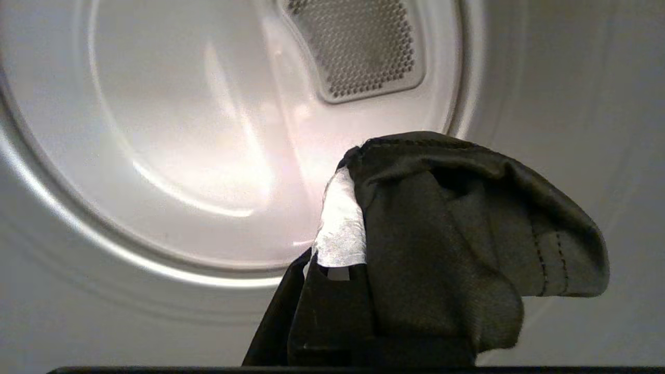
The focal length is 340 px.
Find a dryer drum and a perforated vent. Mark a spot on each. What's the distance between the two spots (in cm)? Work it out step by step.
Dryer drum: at (171, 156), depth ≈ 52.7 cm
Perforated vent: at (358, 47), depth ≈ 50.3 cm
Offset in the image plane ≈ 33.4 cm
Depth offset = 52.7 - 50.3 = 2.4 cm
Distance = √(offset in the image plane² + depth offset²) = √(33.4² + 2.4²) = 33.5 cm
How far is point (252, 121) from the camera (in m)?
0.531
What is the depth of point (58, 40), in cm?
43.5
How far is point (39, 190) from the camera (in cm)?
45.5
